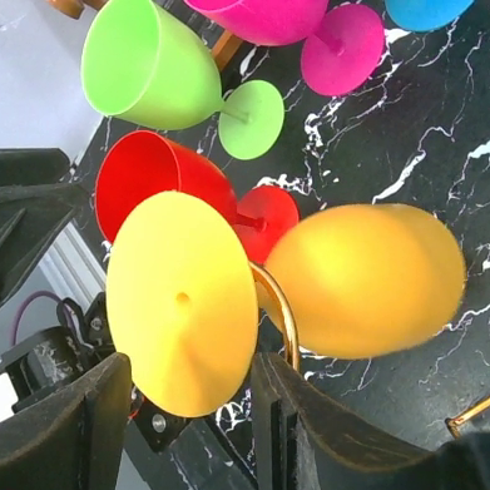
If the robot picked up the red cup at pixel (145, 163), which horizontal direction would it need to carry it to reach the pink bowl at pixel (260, 21)?
right
In the image, should the pink bowl at pixel (260, 21) move up or down to reach the red cup at pixel (145, 163)?
down
